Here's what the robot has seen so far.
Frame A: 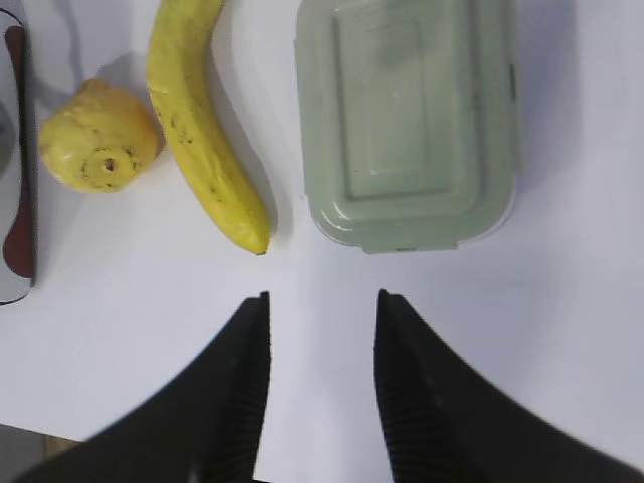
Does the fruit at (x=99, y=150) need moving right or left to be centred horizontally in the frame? Right.
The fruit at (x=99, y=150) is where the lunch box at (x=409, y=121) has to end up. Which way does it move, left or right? Left.
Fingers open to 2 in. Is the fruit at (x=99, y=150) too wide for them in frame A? Yes.
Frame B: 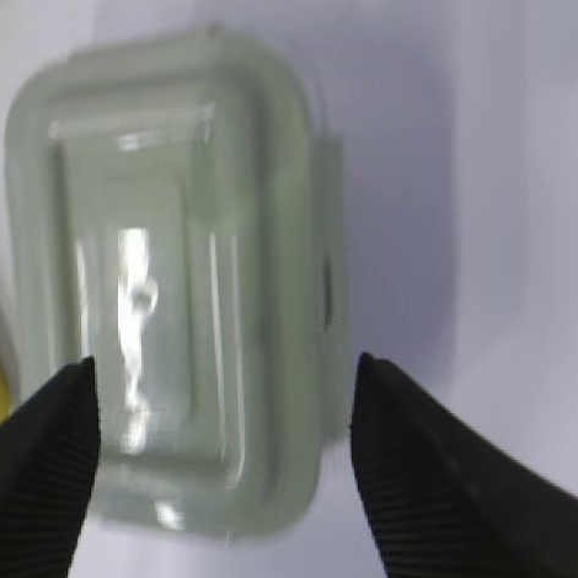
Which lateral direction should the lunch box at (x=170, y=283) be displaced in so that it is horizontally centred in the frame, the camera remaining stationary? Right.
